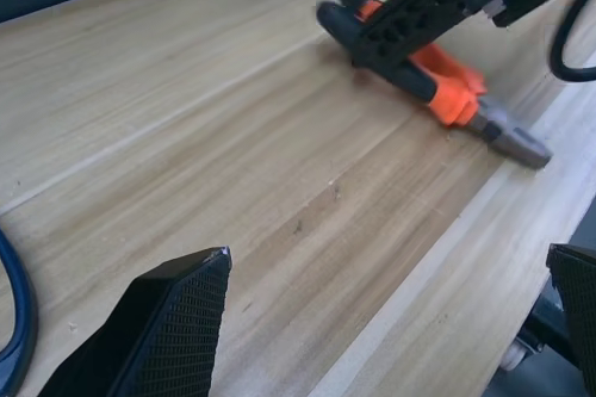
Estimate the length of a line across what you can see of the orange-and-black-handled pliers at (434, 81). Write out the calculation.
True span ≈ 15.7 cm
Edge pixels: (323, 2), (547, 162)
Apparent span = √((547 - 323)² + (162 - 2)²) = 275 px
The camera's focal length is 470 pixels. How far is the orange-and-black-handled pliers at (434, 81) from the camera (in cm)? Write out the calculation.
Depth = focal length · true span / apparent span = 470 · 15.7 / 275 = 26.8 cm
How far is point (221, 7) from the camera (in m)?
0.28
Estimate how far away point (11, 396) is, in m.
0.15
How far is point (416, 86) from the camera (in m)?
0.26
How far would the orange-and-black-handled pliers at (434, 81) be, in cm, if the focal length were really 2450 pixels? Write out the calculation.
Depth = focal length · true span / apparent span = 2450 · 15.7 / 275 = 139.9 cm
